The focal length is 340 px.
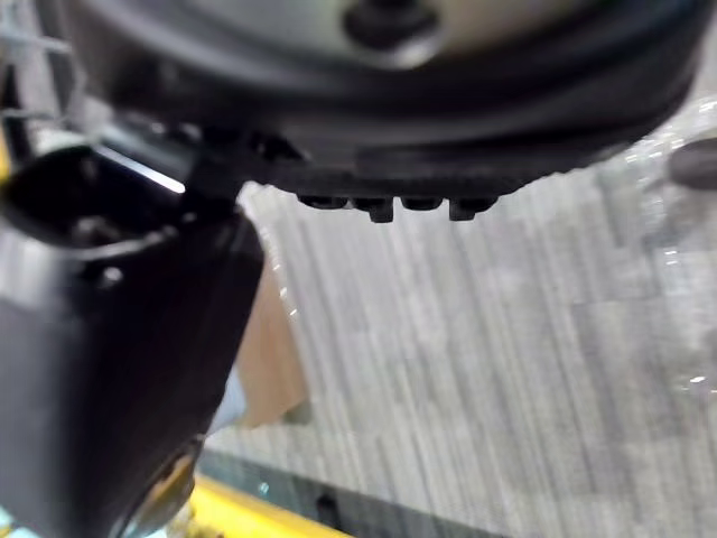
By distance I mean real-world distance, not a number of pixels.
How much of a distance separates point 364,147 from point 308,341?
1108 millimetres

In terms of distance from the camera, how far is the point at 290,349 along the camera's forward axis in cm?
112.5

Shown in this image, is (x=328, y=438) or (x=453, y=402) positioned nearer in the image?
(x=453, y=402)

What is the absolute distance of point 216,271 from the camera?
5.3 cm

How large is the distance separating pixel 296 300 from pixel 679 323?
0.93 metres

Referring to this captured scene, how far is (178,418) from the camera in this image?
0.06m

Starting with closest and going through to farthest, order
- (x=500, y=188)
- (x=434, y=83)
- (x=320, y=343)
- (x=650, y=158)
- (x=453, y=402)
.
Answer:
1. (x=434, y=83)
2. (x=500, y=188)
3. (x=650, y=158)
4. (x=453, y=402)
5. (x=320, y=343)

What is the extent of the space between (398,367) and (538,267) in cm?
44.6

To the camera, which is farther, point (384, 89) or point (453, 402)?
point (453, 402)

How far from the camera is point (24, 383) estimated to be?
1.54 inches

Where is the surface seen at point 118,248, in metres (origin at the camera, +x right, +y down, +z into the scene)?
(-0.030, -0.004, 0.041)

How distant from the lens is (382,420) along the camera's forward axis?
1.01 meters

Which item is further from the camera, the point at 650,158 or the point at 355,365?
the point at 355,365

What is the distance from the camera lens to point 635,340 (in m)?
0.60

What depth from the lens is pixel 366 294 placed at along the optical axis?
0.94 metres

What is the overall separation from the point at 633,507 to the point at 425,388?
46.7 cm

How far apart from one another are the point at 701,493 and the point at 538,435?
0.28m

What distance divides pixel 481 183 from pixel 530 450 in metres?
0.88

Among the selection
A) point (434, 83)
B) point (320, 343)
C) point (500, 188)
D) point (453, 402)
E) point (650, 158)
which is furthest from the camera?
point (320, 343)

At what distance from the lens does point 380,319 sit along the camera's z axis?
0.93 meters

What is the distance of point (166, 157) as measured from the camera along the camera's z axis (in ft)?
0.16

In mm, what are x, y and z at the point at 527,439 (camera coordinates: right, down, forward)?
(359, 359, 764)

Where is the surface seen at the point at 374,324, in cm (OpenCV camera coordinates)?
(2.3, 12.7, 94.2)
